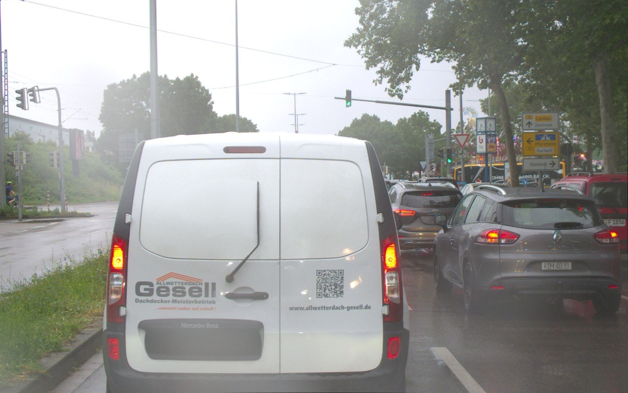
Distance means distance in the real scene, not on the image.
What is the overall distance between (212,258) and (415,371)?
124 centimetres

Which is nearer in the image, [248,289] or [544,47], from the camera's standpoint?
[248,289]

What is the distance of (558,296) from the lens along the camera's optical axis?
11853 millimetres

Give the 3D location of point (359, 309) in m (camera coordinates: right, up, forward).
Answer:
(0.26, -0.62, 6.05)

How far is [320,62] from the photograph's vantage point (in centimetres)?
594

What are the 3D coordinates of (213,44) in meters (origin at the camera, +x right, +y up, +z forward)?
(-0.53, 0.79, 6.01)

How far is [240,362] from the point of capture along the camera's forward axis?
234 inches

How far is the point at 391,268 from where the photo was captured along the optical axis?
6038mm

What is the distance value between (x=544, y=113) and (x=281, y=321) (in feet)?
127

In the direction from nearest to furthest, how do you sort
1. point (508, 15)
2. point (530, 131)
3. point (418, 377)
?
point (418, 377) → point (508, 15) → point (530, 131)

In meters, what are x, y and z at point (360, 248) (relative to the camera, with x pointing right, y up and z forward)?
(0.26, -0.30, 6.06)

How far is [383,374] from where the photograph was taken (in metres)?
6.03

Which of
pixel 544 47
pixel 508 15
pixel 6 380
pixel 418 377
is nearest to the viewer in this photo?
pixel 418 377

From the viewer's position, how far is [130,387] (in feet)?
19.5

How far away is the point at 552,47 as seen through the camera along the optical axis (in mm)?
38107

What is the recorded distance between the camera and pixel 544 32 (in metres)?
38.0

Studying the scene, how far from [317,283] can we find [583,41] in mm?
27852

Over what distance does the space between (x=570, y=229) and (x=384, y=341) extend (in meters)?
6.40

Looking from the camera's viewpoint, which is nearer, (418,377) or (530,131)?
(418,377)

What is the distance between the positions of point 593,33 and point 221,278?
2507 cm

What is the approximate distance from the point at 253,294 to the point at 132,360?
752 mm

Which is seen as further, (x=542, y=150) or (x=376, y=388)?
(x=542, y=150)

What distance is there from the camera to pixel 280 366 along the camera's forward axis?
600 cm
